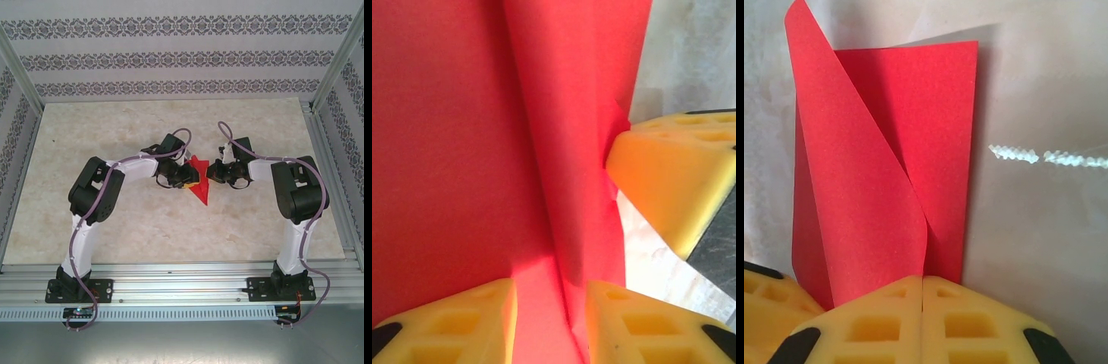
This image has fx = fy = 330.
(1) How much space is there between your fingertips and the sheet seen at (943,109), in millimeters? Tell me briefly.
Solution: About 52 millimeters from the sheet seen at (943,109).
